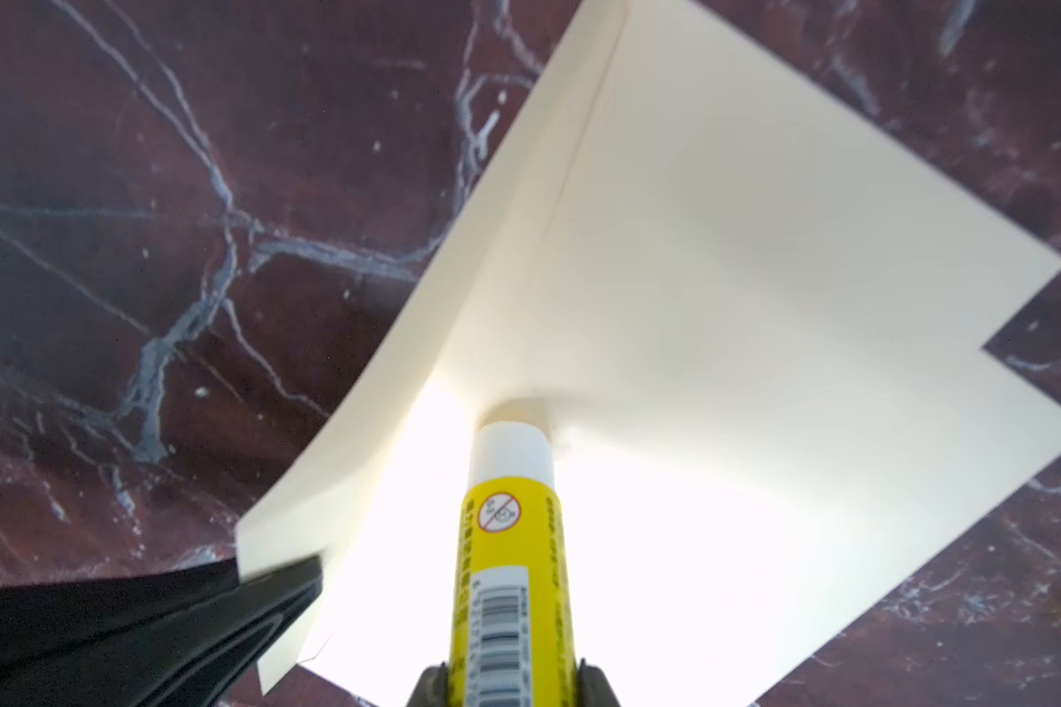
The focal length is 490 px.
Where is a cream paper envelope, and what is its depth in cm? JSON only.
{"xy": [715, 283], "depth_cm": 11.7}
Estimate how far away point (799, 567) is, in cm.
15.1
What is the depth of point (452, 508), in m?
0.149
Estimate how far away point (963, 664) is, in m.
0.165
